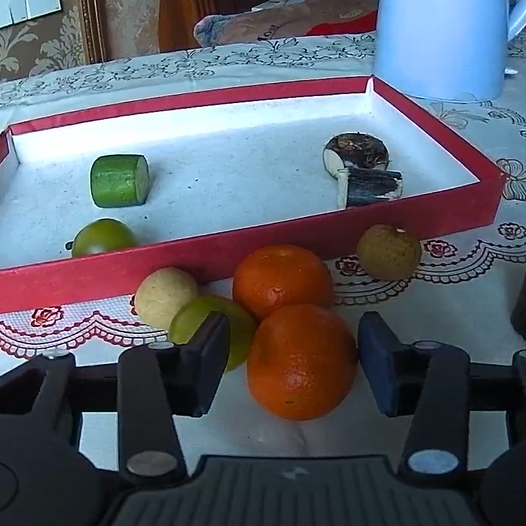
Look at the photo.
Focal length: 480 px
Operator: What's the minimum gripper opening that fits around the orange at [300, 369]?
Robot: 3.8 cm
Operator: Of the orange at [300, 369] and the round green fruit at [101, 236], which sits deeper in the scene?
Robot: the round green fruit
